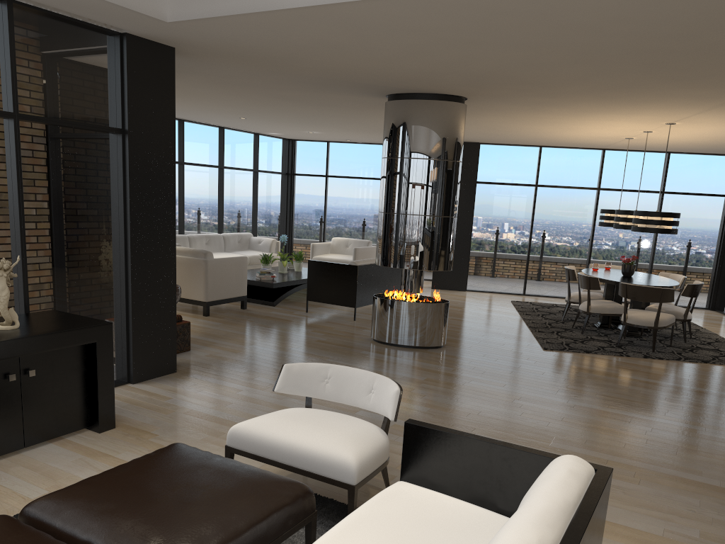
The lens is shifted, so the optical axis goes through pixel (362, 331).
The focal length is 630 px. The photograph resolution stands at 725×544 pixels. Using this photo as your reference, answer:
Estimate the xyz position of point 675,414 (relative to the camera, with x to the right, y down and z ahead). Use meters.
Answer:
(2.65, 0.70, 5.30)

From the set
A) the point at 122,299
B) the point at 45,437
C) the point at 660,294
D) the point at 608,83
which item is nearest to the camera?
the point at 45,437

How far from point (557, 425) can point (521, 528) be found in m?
3.36

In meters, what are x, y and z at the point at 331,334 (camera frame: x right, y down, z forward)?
(-0.37, 0.03, 7.55)

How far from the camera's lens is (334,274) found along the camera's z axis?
852 cm

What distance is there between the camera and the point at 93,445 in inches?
156

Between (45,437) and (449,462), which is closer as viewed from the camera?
(449,462)

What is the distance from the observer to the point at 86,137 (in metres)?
4.62

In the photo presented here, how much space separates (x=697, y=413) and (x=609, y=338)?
9.73 feet

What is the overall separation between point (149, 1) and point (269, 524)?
3.57 meters

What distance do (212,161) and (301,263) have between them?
8.66 ft

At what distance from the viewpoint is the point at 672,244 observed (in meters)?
11.3

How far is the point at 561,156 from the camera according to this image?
37.1ft

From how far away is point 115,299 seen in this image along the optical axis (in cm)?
507

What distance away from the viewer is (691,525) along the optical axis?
11.2 ft

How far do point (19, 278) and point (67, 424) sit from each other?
1112 mm

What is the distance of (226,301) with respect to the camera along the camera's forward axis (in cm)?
845

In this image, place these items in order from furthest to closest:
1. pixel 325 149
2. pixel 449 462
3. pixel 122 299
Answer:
pixel 325 149, pixel 122 299, pixel 449 462

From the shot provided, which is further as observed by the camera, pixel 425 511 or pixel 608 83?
pixel 608 83

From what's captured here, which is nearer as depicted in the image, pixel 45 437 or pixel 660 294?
pixel 45 437

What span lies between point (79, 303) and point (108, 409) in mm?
1051

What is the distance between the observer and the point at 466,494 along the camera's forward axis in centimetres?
248

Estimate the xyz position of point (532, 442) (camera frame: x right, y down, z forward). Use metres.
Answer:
(1.22, 0.79, 4.47)
